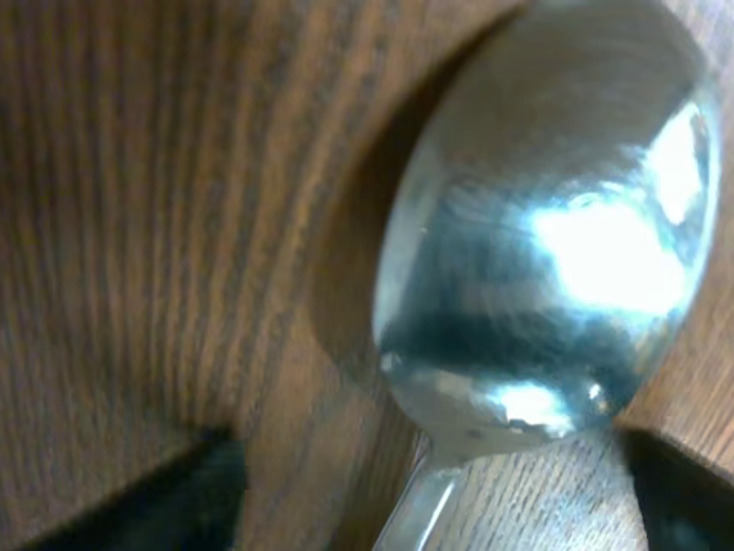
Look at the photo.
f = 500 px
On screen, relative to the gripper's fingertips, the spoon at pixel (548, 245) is higher.
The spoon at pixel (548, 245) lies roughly 52 millimeters from the fingertips.
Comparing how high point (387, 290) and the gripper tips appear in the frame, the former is higher.
